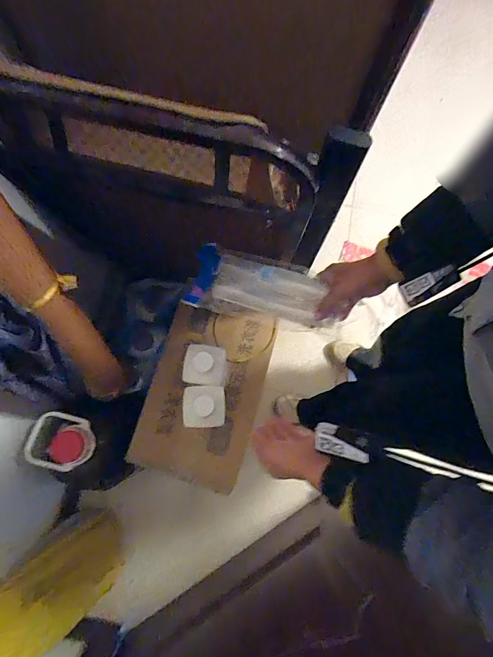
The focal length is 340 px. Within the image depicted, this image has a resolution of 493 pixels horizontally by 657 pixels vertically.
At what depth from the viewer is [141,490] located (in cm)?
120.1

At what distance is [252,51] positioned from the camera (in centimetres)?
40.3

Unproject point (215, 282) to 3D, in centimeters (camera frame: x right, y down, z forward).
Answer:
(-5.5, -8.2, 61.6)

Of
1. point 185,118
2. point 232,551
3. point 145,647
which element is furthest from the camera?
point 232,551

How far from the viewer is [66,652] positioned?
3.035 ft

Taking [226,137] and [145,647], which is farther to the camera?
[145,647]

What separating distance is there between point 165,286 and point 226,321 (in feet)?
0.769

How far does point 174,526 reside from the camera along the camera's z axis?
3.893 feet

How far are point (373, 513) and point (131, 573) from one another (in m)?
0.896

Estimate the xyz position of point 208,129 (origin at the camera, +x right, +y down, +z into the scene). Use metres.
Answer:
(-0.036, -0.186, 0.323)

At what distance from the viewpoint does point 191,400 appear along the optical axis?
638mm

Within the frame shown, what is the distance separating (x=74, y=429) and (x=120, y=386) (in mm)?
137

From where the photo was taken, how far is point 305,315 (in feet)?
1.841

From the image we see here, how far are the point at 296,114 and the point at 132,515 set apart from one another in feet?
4.032

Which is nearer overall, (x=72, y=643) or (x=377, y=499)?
(x=377, y=499)

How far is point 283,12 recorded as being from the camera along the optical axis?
1.219 feet

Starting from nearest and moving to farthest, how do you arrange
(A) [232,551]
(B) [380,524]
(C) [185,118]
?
(C) [185,118], (B) [380,524], (A) [232,551]

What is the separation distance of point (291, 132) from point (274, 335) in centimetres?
47.3

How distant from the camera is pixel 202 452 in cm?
83.2

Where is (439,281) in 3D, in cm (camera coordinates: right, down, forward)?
(24.2, -5.9, 43.2)

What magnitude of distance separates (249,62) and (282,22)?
51 millimetres

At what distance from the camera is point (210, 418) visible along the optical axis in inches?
24.73

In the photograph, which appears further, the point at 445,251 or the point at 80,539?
the point at 80,539
